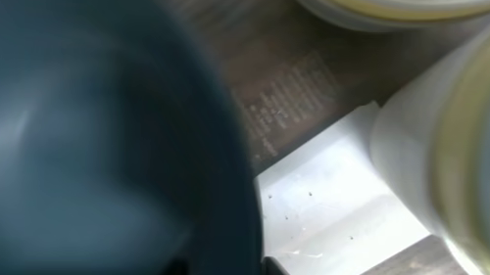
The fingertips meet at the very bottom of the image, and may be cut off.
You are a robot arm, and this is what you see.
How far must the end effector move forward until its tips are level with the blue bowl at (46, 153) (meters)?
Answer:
0.079 meters
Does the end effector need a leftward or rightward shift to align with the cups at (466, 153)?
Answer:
right
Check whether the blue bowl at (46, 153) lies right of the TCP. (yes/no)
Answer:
no
